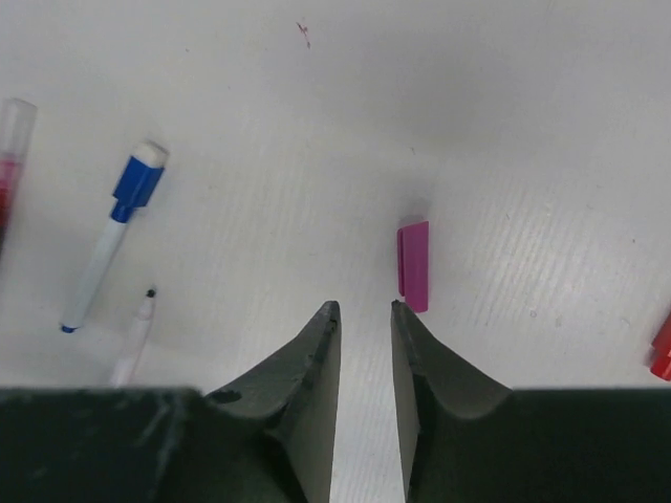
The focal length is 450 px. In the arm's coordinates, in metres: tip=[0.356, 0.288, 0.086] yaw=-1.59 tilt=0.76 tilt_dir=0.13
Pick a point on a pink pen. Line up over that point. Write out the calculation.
Pink pen: at (19, 112)
Going straight down, the gripper lands at: (389, 274)
Gap right in the image ≈ -0.191 m
Gap up in the image ≈ 0.080 m
Image right, in the arm's axes = (cos(yaw), sin(yaw)) = (cos(-1.59), sin(-1.59)) = (-0.019, -1.000)
Image up, in the arm's axes = (-sin(yaw), cos(yaw)) = (1.000, -0.019)
Move = gap right × image right + gap up × image up = -0.191 × (-0.019, -1.000) + 0.080 × (1.000, -0.019) = (0.084, 0.189) m
Goal = tip + move = (0.356, 0.288) + (0.084, 0.189) = (0.440, 0.477) m
Length of the move = √(0.084² + 0.189²) = 0.207 m
Lined up to begin with (within 0.02 m)? 0.207 ≥ 0.02, so no
